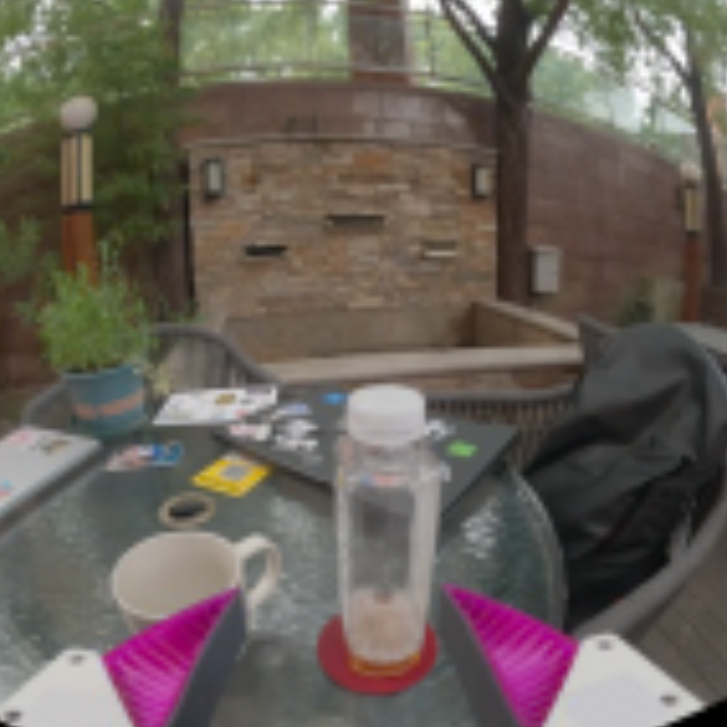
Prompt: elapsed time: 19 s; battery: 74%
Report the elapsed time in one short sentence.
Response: The elapsed time is 19 seconds.

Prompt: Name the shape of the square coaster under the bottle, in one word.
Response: Round

Prompt: Please verify whether the lens is less than 7 m from the point at (x=437, y=140).
Response: Yes

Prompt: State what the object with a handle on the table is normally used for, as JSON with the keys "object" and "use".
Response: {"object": "mug", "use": "drinking hot beverages such as coffee or tea"}

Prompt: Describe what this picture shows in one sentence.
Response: A gripper with magenta-lined fingers reaches toward an outdoor glass table holding a clear bottle, a pale mug, a potted plant, stickers and laptops, with a stone wall and trees behind.

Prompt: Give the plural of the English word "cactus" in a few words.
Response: Cacti or cactuses

